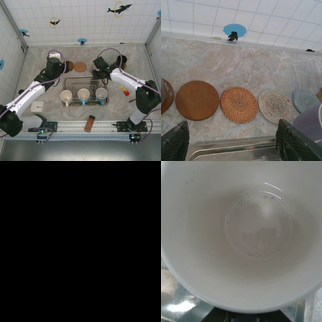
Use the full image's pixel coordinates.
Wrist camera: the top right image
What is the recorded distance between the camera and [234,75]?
0.436 meters

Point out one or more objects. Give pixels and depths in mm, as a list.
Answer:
- plain wooden coaster (197,100): 338 mm
- pale woven coaster (275,105): 409 mm
- rattan coaster (239,104): 376 mm
- blue coaster (305,100): 456 mm

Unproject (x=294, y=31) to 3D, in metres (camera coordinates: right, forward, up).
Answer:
(0.218, 0.578, 0.200)

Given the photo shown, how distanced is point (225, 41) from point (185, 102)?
1.030 feet

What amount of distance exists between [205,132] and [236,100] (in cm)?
11.6

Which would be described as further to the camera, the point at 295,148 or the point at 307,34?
the point at 307,34

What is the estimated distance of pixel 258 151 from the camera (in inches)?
12.76

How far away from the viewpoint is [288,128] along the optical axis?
7.9 cm

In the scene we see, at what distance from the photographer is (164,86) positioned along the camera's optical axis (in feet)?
1.082

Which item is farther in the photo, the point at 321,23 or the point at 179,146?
the point at 321,23

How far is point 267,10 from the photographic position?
1.580 feet

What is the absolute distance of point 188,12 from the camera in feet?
1.443

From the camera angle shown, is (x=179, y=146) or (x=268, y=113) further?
(x=268, y=113)

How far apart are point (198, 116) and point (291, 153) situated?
0.271 meters

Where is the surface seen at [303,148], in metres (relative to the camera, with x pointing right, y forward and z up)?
(0.028, 0.063, -0.030)

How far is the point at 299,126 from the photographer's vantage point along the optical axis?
0.279 meters

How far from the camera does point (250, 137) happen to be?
1.111 feet

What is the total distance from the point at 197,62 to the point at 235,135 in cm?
24.4
